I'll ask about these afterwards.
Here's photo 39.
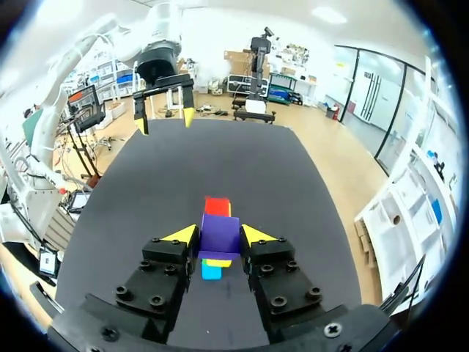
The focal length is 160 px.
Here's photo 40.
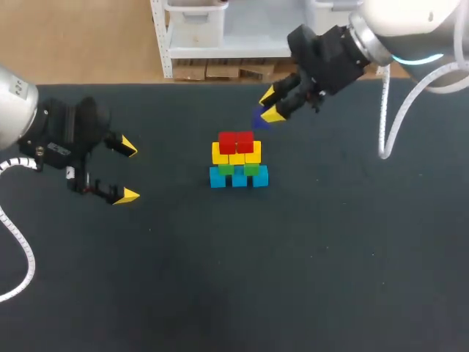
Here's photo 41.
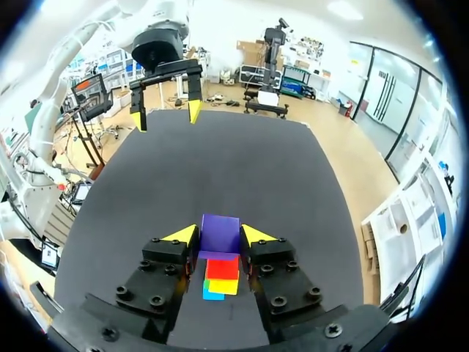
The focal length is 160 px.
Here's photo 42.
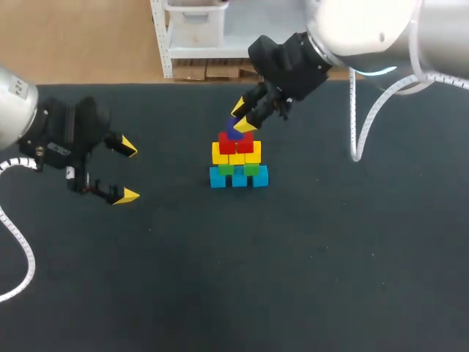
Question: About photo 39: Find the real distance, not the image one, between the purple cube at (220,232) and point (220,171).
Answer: I'd say 313 millimetres.

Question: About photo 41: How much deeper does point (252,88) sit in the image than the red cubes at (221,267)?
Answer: 2998 millimetres, approximately.

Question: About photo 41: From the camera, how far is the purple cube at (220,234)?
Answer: Looks like 106 millimetres.

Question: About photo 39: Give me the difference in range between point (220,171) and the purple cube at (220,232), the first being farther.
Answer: Around 310 millimetres, I think.

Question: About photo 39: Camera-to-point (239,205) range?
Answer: 341 millimetres, roughly.

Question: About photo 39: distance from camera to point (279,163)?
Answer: The depth is 463 millimetres.

